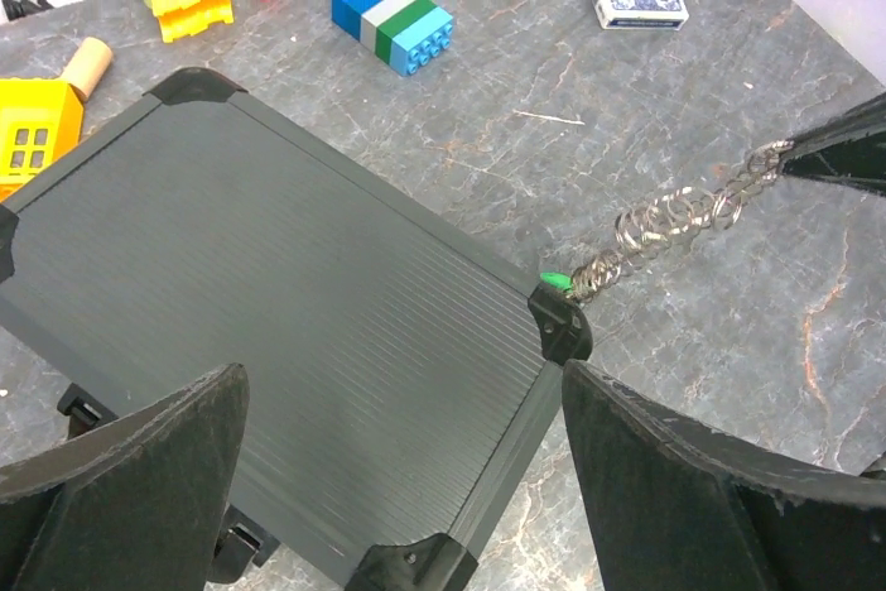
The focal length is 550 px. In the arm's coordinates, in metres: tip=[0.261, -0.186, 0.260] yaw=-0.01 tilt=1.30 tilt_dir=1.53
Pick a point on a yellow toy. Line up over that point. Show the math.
Yellow toy: pixel (24, 120)
Spot straight below the gripper: (378, 452)
Offset right in the image: about -0.275 m
Offset up in the image: about 0.259 m
Image right, in the arm's axes = (cos(yaw), sin(yaw)) = (cos(-0.01), sin(-0.01)) = (1.000, -0.010)
Image up, in the arm's axes = (-sin(yaw), cos(yaw)) = (0.010, 1.000)
Move = offset right * image right + offset up * image up = -0.275 * (1.000, -0.010) + 0.259 * (0.010, 1.000) = (-0.272, 0.262) m
New position = tip + move = (0.261, -0.186) + (-0.272, 0.262) = (-0.011, 0.076) m
Distance to move = sqrt((-0.272)^2 + 0.262^2) = 0.378 m
Lined up already (within 0.02 m)? 0.378 >= 0.02, so no
